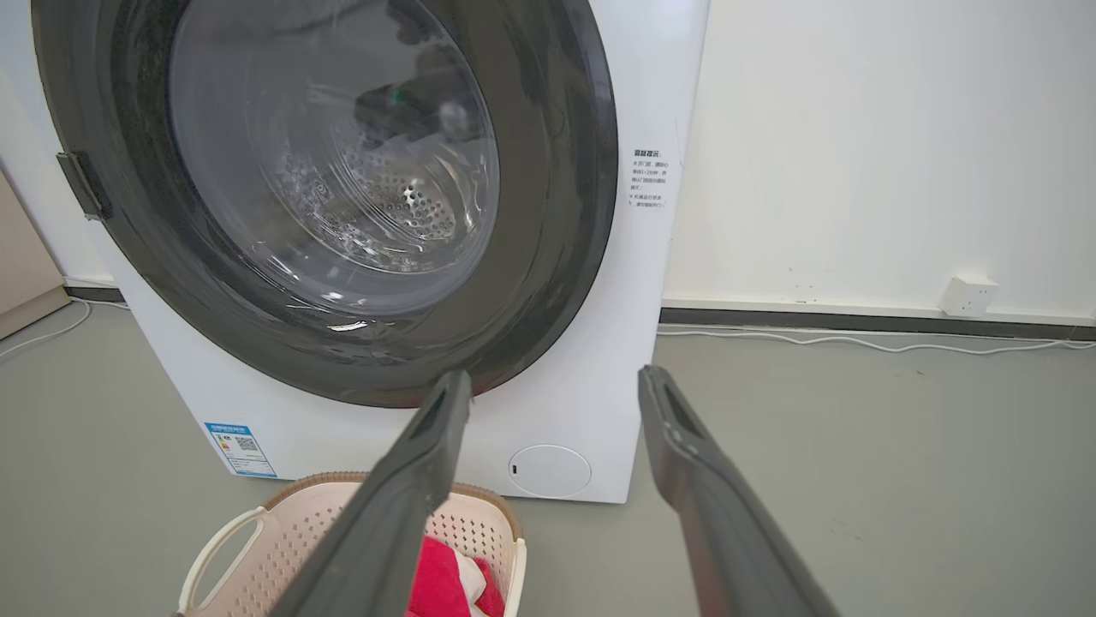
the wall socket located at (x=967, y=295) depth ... 114.3cm
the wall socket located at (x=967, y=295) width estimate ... 12.7cm
